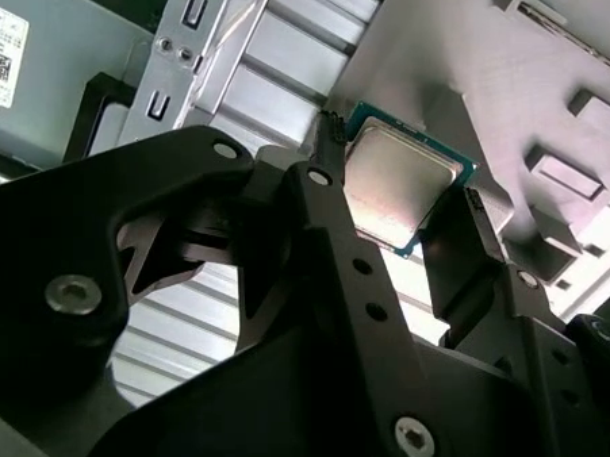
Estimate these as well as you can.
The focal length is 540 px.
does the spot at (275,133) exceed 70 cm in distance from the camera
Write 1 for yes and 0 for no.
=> 0
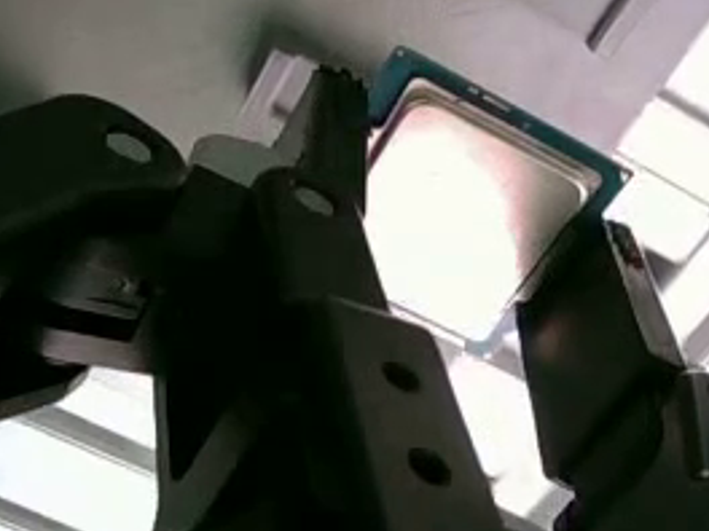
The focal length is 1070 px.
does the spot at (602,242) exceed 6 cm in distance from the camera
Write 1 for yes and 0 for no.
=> 1
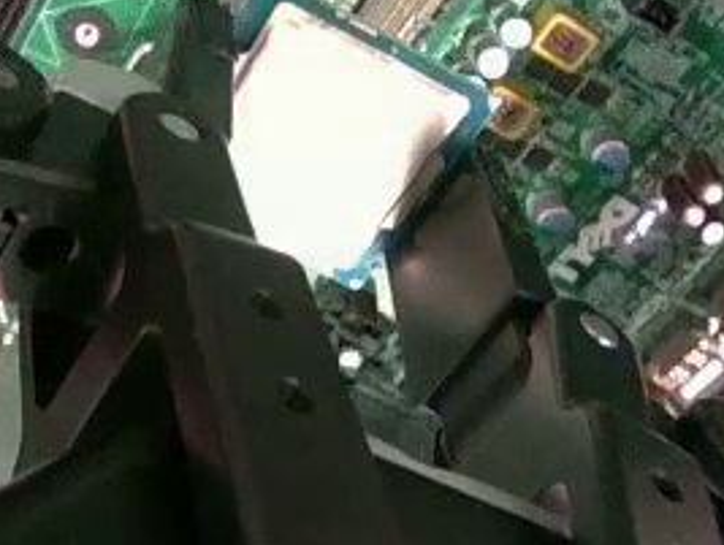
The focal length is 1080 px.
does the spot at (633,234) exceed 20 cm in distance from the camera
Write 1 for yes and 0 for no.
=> 1
